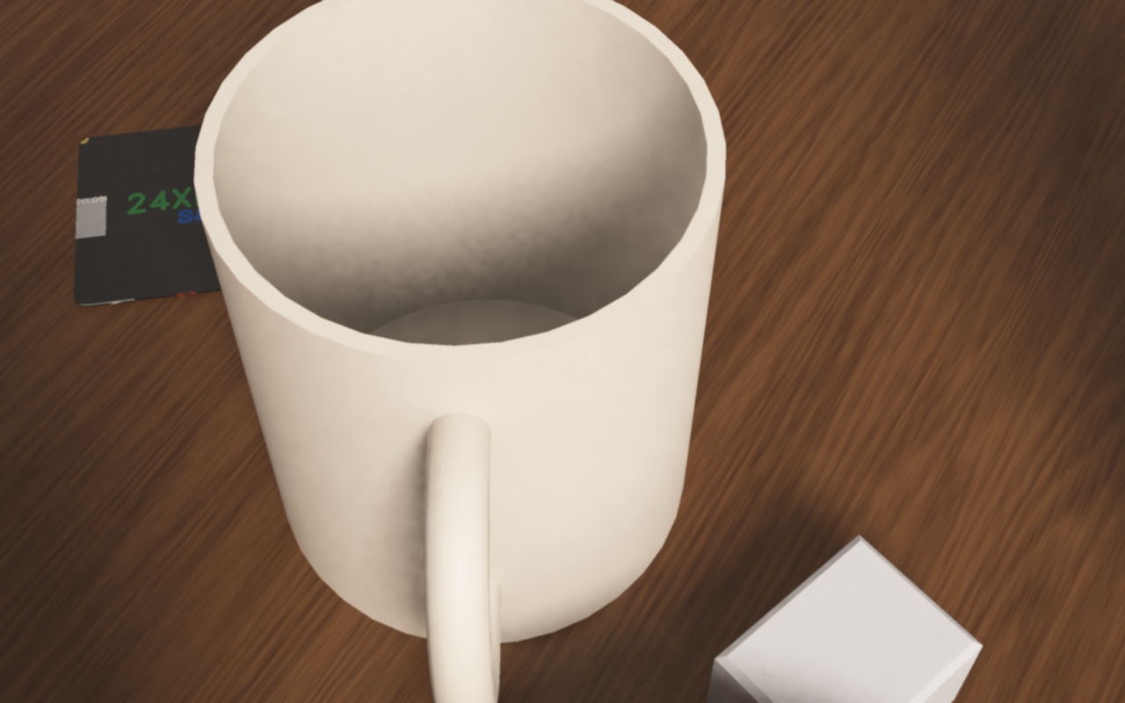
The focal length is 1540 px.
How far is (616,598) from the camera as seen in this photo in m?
0.316

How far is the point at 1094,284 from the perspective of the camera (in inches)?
14.36

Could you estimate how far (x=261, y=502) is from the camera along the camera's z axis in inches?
12.96

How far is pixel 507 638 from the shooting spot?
0.309m

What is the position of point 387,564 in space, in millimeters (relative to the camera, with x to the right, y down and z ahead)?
(-33, 40, 289)

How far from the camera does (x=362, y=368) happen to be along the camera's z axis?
23.5 cm

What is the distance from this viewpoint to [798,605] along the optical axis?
0.934 ft

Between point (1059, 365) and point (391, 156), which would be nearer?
point (391, 156)

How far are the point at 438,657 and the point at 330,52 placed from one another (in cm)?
11.4

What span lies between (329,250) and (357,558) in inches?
2.61

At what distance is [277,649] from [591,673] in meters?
0.064

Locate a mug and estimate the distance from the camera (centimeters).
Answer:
[468, 240], 33.8 centimeters

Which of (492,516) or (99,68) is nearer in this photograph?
(492,516)

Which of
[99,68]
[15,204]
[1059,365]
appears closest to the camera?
[1059,365]

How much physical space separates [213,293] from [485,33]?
0.110 metres

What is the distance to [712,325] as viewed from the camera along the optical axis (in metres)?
0.357

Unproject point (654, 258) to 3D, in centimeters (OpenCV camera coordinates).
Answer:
(1.9, -1.9, 31.1)

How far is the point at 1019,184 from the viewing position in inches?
15.08
